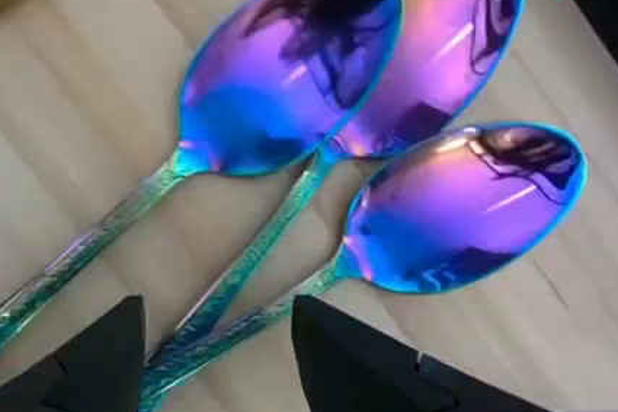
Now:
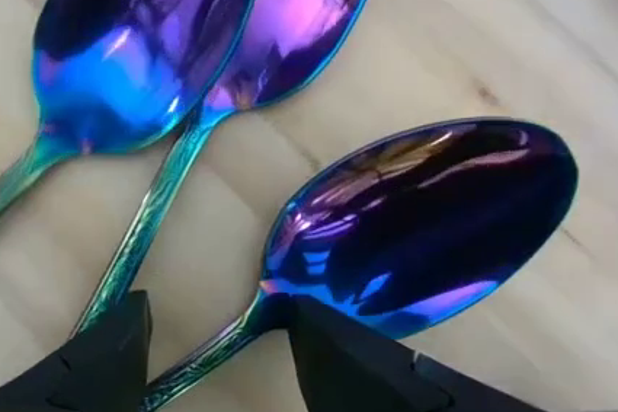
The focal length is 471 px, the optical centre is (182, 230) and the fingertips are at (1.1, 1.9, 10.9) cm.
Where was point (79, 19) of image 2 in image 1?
[231, 57]
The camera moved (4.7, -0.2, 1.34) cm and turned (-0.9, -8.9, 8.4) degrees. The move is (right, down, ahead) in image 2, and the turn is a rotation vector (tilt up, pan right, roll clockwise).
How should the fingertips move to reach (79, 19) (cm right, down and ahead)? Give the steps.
Same point in image 1: (231, 57)
Lens distortion: small
Corrected for the turn = (231, 57) rotated by (0.9, 8.9, -8.4) degrees = (279, 33)
Disparity in x = 279 − 79 = 200 px
Pixels from centre = 279 − 182 = 97 px
Depth = (focal length × move right − pixels from centre × move ahead) / disparity = (471 × 4.7 − 97 × 1.34) / 200 = (2213.7 − 129.98) / 200 = 2083.72 / 200 = 10.4 cm
Right of the camera = (x − centre x) × depth / focal length = (79 − 182) × 10.4 / 471 = -2.3 cm
Down from the camera = (y − centre y) × depth / focal length = (19 − 230) × 10.4 / 471 = -4.7 cm
From the fingertips = (right, down, depth) − fingertips = (-2.3, -4.7, 10.4) − (1.1, 1.9, 10.9) = (-3.4, -6.6, -0.5) cm
Is that point where the fingertips would close? no
